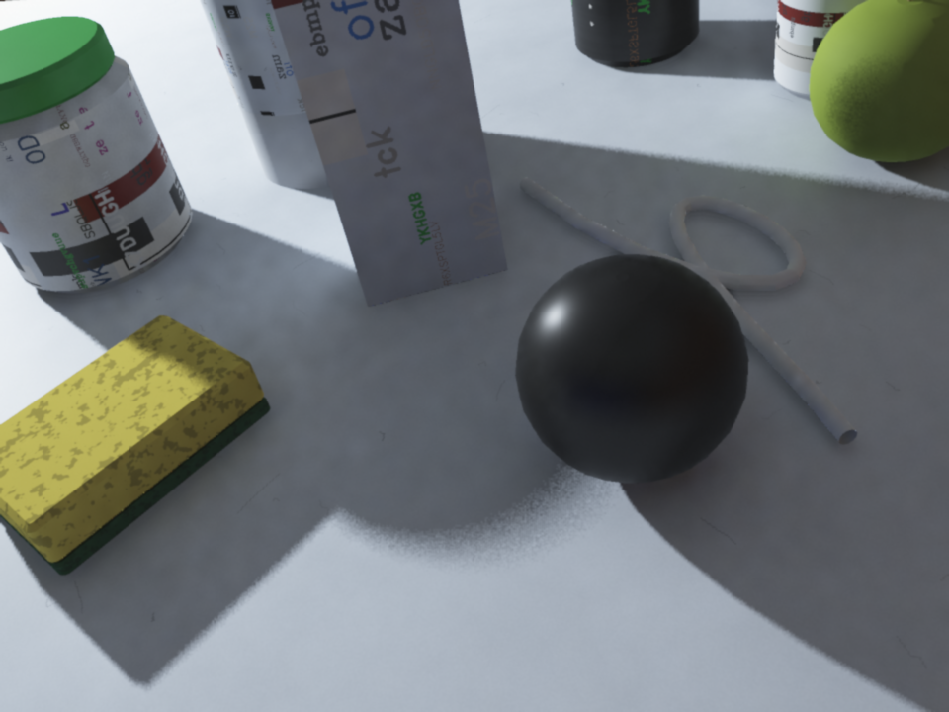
In this image, the sponge @ [121, 438] is behind the ball @ [632, 368] by roughly 62 millimetres.
In this image, point [184, 176] is behind point [151, 132] by roughly 81 millimetres.
In this image, point [354, 142] is behind point [647, 329] by roughly 88 millimetres.
In this image, point [328, 19] is behind point [717, 334] by roughly 53 millimetres.
Point [328, 19] and the sponge @ [121, 438] are 152 millimetres apart.
The distance between the lens and point [298, 136] is 429 millimetres.
The Euclidean distance from the ball @ [632, 368] to point [298, 136] measures 258 millimetres.
